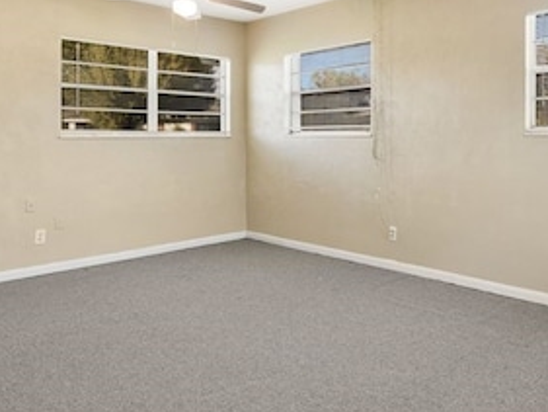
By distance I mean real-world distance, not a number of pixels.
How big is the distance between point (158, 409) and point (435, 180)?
286 centimetres

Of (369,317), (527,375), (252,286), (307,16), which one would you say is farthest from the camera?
(307,16)

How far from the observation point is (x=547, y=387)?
2.64 meters

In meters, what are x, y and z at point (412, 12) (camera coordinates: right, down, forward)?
(1.25, -1.74, 4.56)

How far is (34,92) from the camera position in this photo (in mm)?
5185

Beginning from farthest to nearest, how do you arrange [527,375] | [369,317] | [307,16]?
[307,16]
[369,317]
[527,375]

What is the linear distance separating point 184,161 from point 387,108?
7.98 ft

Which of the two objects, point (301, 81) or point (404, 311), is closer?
point (404, 311)

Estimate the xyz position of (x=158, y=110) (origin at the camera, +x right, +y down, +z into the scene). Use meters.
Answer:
(-1.20, -1.07, 6.07)

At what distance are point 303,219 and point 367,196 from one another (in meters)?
0.98

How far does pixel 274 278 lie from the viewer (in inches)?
194

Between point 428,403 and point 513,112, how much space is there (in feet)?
7.72

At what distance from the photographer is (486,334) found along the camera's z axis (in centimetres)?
336

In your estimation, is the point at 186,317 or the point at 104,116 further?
the point at 104,116

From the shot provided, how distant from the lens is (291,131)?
6.09 m

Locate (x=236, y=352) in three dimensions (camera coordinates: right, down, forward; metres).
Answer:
(-0.18, 0.83, 3.36)

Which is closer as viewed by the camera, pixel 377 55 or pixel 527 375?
pixel 527 375

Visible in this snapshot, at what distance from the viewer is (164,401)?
9.30ft

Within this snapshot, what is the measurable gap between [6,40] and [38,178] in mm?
1238

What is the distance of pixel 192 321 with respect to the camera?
3938 mm

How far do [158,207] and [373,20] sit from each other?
9.80 ft

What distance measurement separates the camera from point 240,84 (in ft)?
21.4

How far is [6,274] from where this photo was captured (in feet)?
17.2
